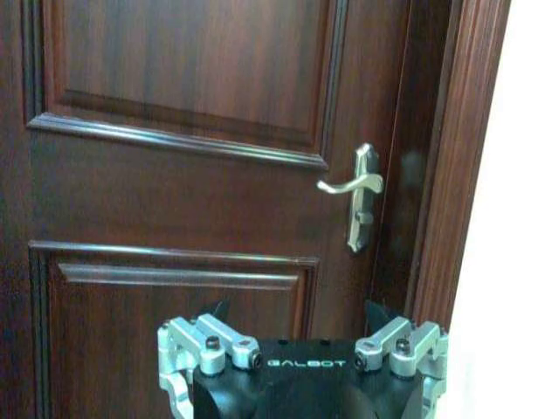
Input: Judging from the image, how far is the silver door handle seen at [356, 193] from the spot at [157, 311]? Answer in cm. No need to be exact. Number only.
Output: 38
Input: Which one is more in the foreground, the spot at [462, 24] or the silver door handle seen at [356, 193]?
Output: spot at [462, 24]
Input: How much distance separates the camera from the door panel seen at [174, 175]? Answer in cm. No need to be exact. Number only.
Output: 45
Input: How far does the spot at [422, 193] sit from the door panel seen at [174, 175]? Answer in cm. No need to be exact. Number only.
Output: 39
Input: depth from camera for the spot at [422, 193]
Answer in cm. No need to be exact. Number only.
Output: 45
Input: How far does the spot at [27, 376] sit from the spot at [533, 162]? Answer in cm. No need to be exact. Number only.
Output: 87
